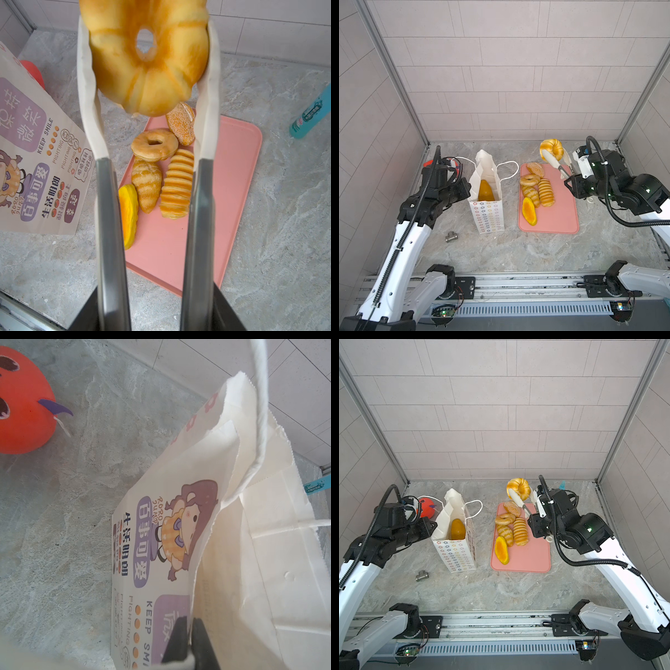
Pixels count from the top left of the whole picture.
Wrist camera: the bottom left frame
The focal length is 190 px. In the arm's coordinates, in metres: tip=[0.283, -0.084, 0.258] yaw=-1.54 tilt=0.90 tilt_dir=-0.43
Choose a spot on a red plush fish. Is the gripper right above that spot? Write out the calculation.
Red plush fish: pixel (4, 397)
Going straight down, the gripper lands at: (151, 613)
Error right in the image ≈ -0.150 m
Error up in the image ≈ 0.211 m
Image right, in the arm's axes = (cos(yaw), sin(yaw)) = (cos(-1.54), sin(-1.54)) = (0.031, -1.000)
Image up, in the arm's axes = (-sin(yaw), cos(yaw)) = (1.000, 0.031)
Move = error right * image right + error up * image up = -0.150 * (0.031, -1.000) + 0.211 * (1.000, 0.031) = (0.206, 0.157) m
New position = tip + move = (0.283, -0.084) + (0.206, 0.157) = (0.489, 0.073) m
Distance to move = sqrt(0.206^2 + 0.157^2) = 0.259 m
Lined up (within 0.02 m)? 0.259 >= 0.02, so no
